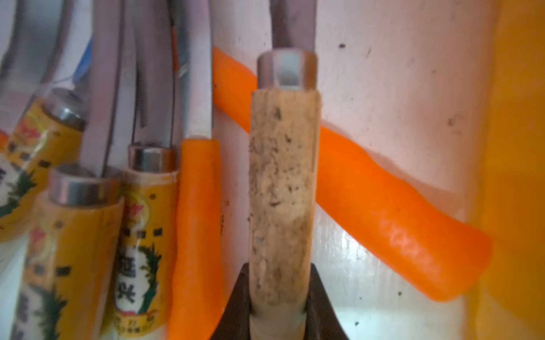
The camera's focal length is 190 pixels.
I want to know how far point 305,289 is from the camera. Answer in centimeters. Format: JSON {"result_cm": 6.1}
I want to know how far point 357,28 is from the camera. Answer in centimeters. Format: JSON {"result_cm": 7.7}
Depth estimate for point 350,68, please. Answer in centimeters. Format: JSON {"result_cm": 7.9}
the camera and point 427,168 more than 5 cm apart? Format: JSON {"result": true}
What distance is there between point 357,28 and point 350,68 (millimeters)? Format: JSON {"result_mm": 14}
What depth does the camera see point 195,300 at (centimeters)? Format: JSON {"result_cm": 8.0}
